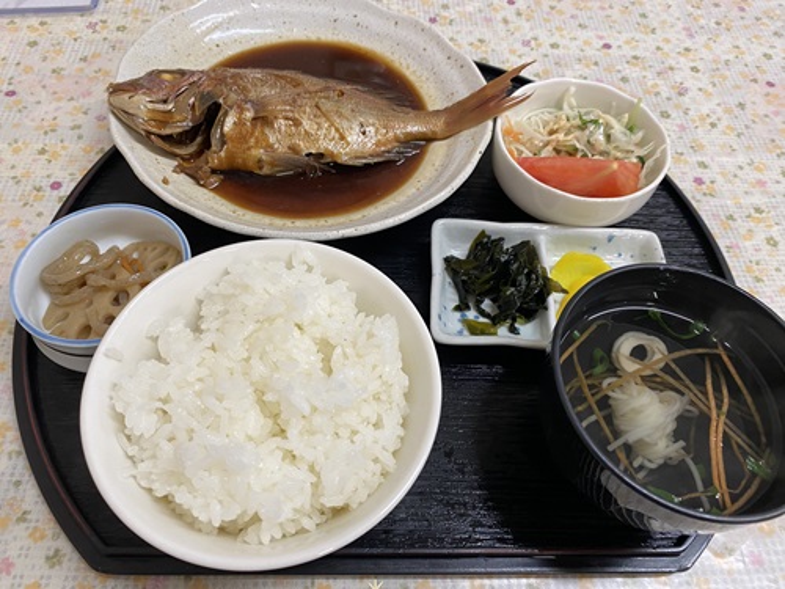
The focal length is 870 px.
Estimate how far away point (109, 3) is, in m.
0.581
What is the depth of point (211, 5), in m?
0.528
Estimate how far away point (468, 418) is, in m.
0.386
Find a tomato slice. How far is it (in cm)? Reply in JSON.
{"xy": [584, 175], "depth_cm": 44.4}
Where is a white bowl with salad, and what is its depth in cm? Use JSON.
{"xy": [580, 153], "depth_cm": 46.3}
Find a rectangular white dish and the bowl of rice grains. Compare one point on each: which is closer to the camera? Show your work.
Rectangular white dish: at (547, 250), depth: about 44.1 cm
Bowl of rice grains: at (262, 406), depth: about 34.3 cm
Depths: 34.3 < 44.1
Closer: bowl of rice grains
